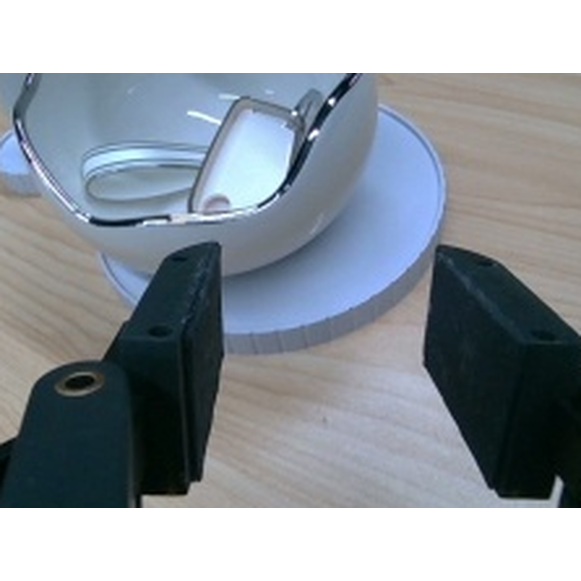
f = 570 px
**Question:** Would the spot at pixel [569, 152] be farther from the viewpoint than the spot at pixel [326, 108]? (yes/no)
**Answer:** yes

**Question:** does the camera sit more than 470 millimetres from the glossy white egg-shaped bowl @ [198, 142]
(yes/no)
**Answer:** no

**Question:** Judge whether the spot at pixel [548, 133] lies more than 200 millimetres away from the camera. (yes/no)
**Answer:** yes

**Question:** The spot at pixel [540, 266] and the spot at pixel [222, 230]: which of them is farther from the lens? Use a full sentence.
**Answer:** Of the two, the spot at pixel [540, 266] and the spot at pixel [222, 230], the farther is the spot at pixel [540, 266].

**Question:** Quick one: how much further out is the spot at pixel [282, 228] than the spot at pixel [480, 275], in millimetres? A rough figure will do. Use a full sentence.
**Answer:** The spot at pixel [282, 228] is more remote from the camera than the spot at pixel [480, 275] by 102 millimetres.

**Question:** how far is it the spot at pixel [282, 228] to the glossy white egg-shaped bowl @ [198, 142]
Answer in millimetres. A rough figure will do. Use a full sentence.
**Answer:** As the crow flies, the spot at pixel [282, 228] to the glossy white egg-shaped bowl @ [198, 142] is 87 millimetres.

